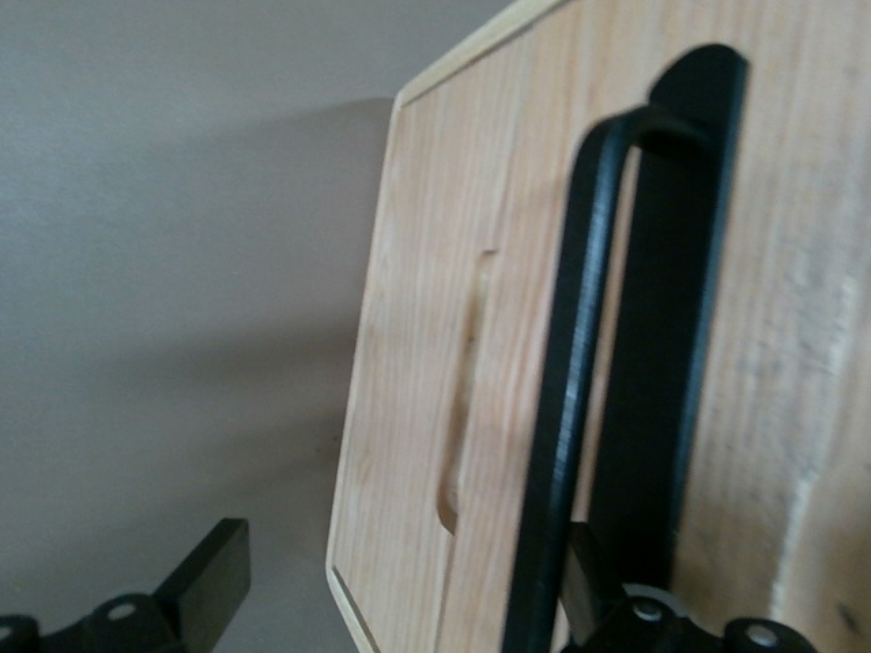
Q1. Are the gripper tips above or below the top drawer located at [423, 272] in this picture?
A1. below

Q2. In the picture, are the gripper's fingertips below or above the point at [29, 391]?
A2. below

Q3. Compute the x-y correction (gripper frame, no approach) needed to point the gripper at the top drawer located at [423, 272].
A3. right 5 millimetres; up 64 millimetres

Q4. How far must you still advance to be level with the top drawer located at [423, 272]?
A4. 129 millimetres

